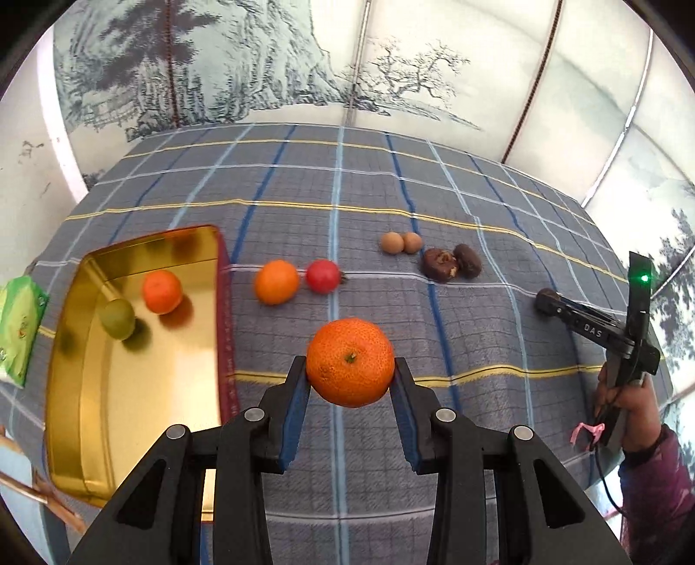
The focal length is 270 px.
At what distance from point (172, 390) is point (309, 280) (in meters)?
0.155

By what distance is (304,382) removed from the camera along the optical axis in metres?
0.107

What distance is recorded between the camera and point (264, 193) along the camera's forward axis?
336 millimetres

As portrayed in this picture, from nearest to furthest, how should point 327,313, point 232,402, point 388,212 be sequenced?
point 232,402 < point 327,313 < point 388,212

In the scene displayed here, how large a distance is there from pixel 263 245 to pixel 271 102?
0.540 metres

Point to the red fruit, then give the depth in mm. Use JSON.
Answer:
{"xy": [323, 277], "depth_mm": 233}

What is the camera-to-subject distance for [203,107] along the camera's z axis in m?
0.518

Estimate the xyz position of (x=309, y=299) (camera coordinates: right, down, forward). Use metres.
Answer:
(-0.037, 0.005, 0.246)

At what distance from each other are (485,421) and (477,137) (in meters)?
0.774

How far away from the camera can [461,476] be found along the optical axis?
0.050 m

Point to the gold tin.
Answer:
[130, 417]

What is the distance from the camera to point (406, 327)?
0.240m

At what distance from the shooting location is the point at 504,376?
19.7 centimetres

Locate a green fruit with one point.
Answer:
[117, 319]

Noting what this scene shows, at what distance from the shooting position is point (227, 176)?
356 millimetres

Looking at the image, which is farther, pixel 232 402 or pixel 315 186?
pixel 315 186

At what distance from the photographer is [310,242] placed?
11.42 inches

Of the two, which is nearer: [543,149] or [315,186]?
[315,186]

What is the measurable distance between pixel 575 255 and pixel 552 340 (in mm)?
272

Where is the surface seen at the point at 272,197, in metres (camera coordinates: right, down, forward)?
(-0.102, -0.129, 0.332)

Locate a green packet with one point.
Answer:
[20, 330]

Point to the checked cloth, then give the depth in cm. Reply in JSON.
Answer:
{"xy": [478, 348], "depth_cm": 21.8}
